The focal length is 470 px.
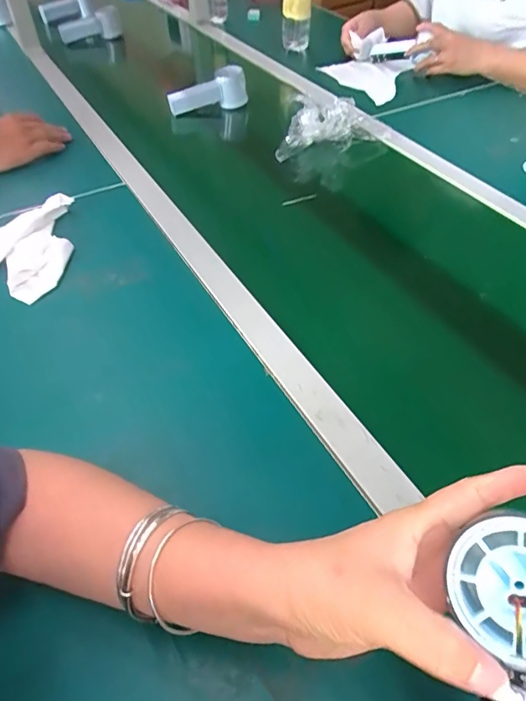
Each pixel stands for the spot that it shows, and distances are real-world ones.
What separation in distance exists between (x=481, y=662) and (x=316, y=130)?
0.777 m

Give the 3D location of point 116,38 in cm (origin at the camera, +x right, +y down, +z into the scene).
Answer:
(-38.3, -82.0, 122.3)

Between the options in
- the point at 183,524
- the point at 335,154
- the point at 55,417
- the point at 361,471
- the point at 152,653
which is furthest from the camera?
the point at 335,154

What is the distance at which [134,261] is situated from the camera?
0.587 m

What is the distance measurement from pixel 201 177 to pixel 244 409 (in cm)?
70.8

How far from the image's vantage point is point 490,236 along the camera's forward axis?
1.030 metres

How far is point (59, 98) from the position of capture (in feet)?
3.149

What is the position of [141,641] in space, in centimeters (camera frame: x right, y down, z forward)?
(-8.2, 19.5, 31.3)

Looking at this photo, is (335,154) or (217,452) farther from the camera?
(335,154)

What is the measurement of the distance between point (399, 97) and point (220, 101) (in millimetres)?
353

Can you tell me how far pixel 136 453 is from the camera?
563 mm

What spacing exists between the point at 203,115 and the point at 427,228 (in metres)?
0.527

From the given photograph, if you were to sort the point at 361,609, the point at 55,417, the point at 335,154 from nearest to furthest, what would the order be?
the point at 361,609, the point at 55,417, the point at 335,154

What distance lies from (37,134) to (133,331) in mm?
414

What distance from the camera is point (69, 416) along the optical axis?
1.769ft

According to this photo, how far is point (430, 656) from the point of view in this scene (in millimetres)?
189

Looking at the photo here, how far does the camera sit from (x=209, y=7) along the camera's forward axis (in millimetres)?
1276

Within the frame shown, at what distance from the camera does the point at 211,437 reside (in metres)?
0.571

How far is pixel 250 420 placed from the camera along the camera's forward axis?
0.574m

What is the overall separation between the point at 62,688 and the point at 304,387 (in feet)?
0.959

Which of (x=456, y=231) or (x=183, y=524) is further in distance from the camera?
(x=456, y=231)

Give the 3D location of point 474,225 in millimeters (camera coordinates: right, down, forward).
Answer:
(462, -273, 1018)

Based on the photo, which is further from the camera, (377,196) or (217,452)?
(377,196)
